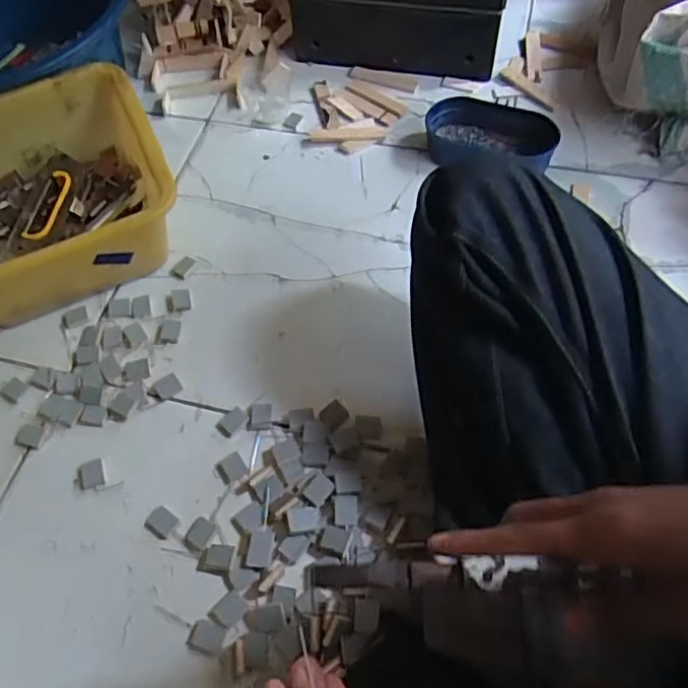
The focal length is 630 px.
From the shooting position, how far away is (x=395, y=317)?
671 mm

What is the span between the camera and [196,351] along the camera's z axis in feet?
2.142

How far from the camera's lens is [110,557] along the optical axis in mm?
552

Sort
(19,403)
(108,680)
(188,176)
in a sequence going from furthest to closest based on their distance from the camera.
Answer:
(188,176) → (19,403) → (108,680)

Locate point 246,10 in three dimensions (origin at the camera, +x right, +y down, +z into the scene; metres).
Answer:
(-0.140, -0.474, 0.866)

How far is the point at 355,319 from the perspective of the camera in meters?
0.670

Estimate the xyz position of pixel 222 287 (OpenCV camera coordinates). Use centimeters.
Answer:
(-13.6, -6.4, 69.8)

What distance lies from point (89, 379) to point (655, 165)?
0.687 m

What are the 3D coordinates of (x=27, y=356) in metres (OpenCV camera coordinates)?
(-0.333, 0.012, 0.657)

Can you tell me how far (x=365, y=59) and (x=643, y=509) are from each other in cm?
72.7

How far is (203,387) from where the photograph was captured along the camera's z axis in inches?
24.93

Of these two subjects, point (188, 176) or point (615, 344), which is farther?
point (188, 176)

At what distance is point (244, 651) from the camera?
19.53 inches

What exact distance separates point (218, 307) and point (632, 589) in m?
0.486

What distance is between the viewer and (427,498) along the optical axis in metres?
0.553

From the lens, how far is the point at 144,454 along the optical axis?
1.965ft

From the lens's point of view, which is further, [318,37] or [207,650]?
[318,37]

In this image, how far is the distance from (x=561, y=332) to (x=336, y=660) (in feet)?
0.960

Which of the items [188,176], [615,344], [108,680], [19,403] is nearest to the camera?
[615,344]

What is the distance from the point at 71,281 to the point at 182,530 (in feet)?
0.916

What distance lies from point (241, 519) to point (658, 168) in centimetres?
62.1

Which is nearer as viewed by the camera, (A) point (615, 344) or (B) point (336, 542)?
(A) point (615, 344)

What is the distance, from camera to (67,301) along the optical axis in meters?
0.681
